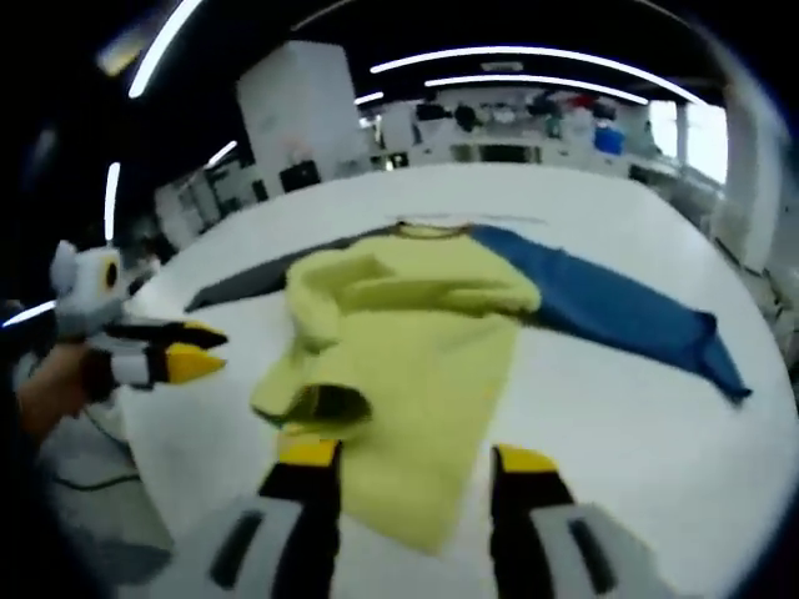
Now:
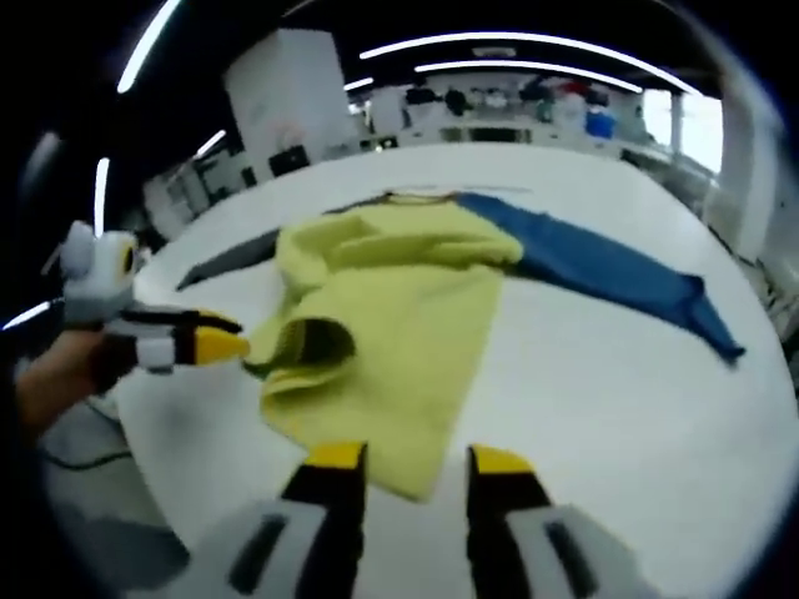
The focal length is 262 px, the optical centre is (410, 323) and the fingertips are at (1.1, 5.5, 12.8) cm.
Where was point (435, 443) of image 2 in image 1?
[449, 500]
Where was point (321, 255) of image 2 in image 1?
[332, 295]
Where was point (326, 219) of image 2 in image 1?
[338, 255]
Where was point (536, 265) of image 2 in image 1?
[553, 313]
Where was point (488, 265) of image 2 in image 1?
[504, 313]
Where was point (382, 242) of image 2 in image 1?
[396, 285]
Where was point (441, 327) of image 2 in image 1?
[456, 382]
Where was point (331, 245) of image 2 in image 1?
[343, 284]
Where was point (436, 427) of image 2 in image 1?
[450, 484]
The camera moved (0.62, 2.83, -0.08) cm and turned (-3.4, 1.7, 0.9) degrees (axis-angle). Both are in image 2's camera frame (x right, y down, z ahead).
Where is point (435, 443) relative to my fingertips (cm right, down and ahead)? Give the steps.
In image 1: (449, 500)
Lens distortion: too large to triangulate
Depth by eye: about 12.9 cm
Right of the camera: about 1.3 cm
Down from the camera: about 6.4 cm
From the fingertips = (right, down, depth) - fingertips = (1.3, 6.4, 12.9) - (1.1, 5.5, 12.8) = (0.2, 0.9, 0.1) cm
If I closed now, would that point be between the fingertips? yes
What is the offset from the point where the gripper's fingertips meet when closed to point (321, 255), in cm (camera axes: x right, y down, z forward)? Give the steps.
In image 1: (332, 295)
Lens distortion: too large to triangulate
Depth by eye: about 27.3 cm
Right of the camera: about -9.9 cm
Down from the camera: about -7.6 cm
From the fingertips = (right, down, depth) - fingertips = (-9.9, -7.6, 27.3) - (1.1, 5.5, 12.8) = (-11.0, -13.1, 14.5) cm
If I closed now, would that point be between the fingertips? no
